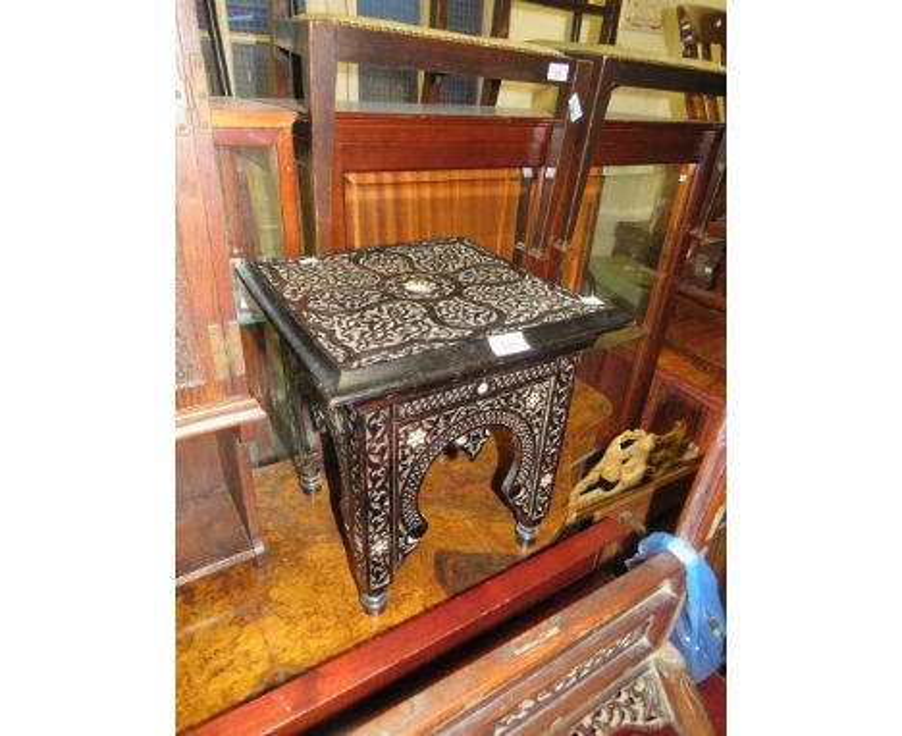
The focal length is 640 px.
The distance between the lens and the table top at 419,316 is 30 inches.
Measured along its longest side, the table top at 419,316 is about 18 inches.
